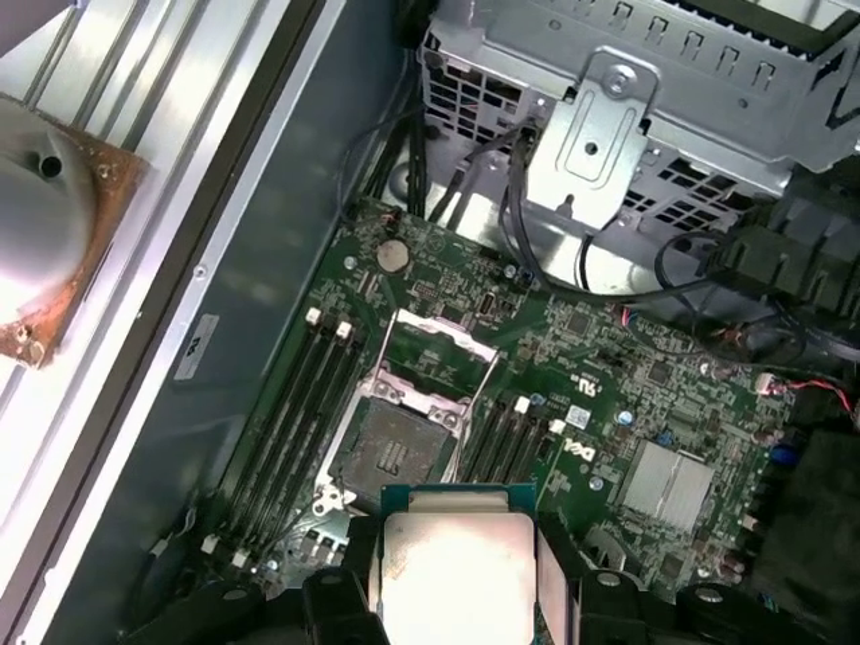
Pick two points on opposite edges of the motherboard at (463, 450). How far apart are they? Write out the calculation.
Actual size ≈ 30.9 cm
Opposite edges: (271, 369), (744, 568)
Size in the image = √((744 − 271)² + (568 − 369)²) = 513 px
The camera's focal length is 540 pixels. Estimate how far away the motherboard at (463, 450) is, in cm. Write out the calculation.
Distance = focal length × actual size ÷ size in the image = 540 × 30.9 ÷ 513 = 32.5 cm
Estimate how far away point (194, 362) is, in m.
0.227
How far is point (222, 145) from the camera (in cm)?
18.8
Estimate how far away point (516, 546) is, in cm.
15.0
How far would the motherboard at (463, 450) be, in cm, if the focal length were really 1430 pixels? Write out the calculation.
Distance = focal length × actual size ÷ size in the image = 1430 × 30.9 ÷ 513 = 86.1 cm
